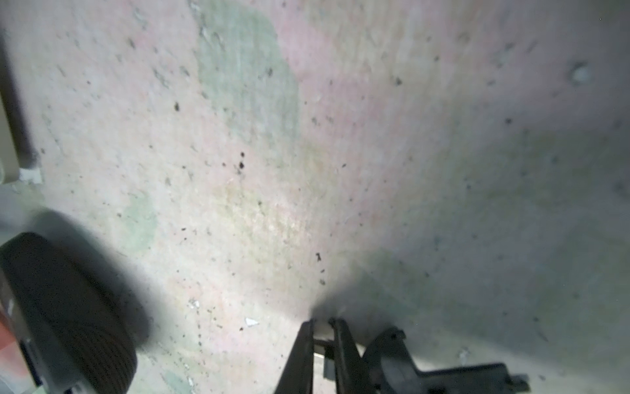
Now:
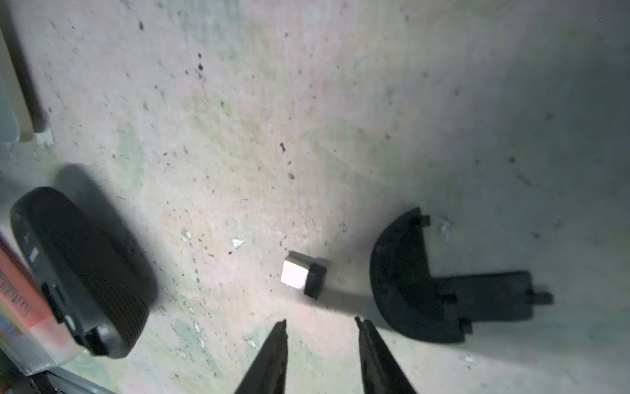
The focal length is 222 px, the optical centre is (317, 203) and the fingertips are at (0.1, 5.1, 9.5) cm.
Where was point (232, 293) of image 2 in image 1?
[236, 361]
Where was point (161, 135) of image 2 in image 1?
[181, 211]
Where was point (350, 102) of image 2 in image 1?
[397, 239]
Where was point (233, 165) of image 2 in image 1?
[260, 257]
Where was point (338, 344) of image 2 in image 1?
out of view
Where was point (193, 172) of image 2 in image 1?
[214, 253]
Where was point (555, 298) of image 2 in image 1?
out of view
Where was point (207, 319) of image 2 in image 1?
[203, 377]
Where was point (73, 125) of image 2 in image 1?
[71, 174]
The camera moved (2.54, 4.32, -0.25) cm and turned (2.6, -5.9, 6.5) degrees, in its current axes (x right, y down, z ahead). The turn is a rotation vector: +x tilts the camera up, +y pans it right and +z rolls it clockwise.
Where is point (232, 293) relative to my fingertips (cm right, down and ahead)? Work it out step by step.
In image 1: (236, 361)
Lens distortion: small
With the camera's turn undone = (236, 361) rotated by (-2.6, 5.9, -6.5) degrees = (278, 379)
Disparity in y = 379 - 293 = 86 px
Pixels from centre = 379 - 203 = 176 px
Depth = (focal length · move down - pixels from centre · move ahead) / disparity = (222 · 4.32 - 176 · (-0.25)) / 86 = (959.04 - (-44)) / 86 = 1003.04 / 86 = 11.7 cm
Right of the camera ≈ -4.5 cm
Down from the camera ≈ 4.4 cm
Offset = (right, down, depth) - fingertips = (-4.5, 4.4, 11.7) - (0.1, 5.1, 9.5) = (-4.6, -0.7, 2.2) cm
Between the fingers? no
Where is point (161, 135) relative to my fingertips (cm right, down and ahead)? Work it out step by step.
In image 1: (181, 211)
Lens distortion: small
With the camera's turn undone = (181, 211) rotated by (-2.6, 5.9, -6.5) degrees = (212, 234)
Disparity in y = 234 - 135 = 99 px
Pixels from centre = 234 - 203 = 31 px
Depth = (focal length · move down - pixels from centre · move ahead) / disparity = (222 · 4.32 - 31 · (-0.25)) / 99 = (959.04 - (-7.75)) / 99 = 966.79 / 99 = 9.8 cm
Right of the camera ≈ -6.9 cm
Down from the camera ≈ -2.8 cm
Offset = (right, down, depth) - fingertips = (-6.9, -2.8, 9.8) - (0.1, 5.1, 9.5) = (-7.0, -7.9, 0.3) cm
Between the fingers? no
